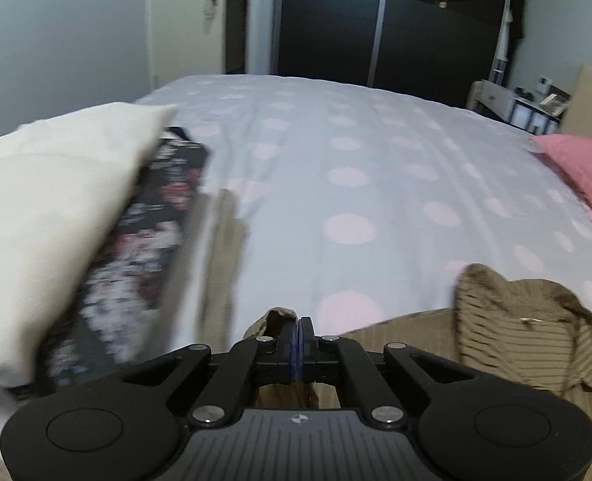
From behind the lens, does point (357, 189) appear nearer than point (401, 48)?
Yes

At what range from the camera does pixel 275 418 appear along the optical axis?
5.9cm

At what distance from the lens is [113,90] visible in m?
1.406

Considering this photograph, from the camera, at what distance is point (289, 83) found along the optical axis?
3.099 feet

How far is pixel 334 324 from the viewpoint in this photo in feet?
0.981

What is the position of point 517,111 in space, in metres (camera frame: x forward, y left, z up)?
(1.061, -1.010, 0.610)

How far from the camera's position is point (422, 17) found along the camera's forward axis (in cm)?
130.3

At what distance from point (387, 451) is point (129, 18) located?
80.32 inches

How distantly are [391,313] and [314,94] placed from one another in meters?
0.751

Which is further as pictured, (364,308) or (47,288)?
(364,308)

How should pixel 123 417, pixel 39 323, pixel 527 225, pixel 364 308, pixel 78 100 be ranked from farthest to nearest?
1. pixel 78 100
2. pixel 527 225
3. pixel 364 308
4. pixel 39 323
5. pixel 123 417

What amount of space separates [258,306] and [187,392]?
0.235 m

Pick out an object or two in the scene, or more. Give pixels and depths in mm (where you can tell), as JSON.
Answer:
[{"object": "dark wardrobe", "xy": [378, 33], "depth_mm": 1409}, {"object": "pink pillow", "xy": [583, 171]}]

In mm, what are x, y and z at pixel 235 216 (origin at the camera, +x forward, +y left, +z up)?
(394, 77, 31)

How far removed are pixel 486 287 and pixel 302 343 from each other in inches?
12.62

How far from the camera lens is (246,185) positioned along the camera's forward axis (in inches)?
18.16

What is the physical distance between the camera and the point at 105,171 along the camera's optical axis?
185 millimetres

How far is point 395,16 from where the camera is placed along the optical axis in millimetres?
1327
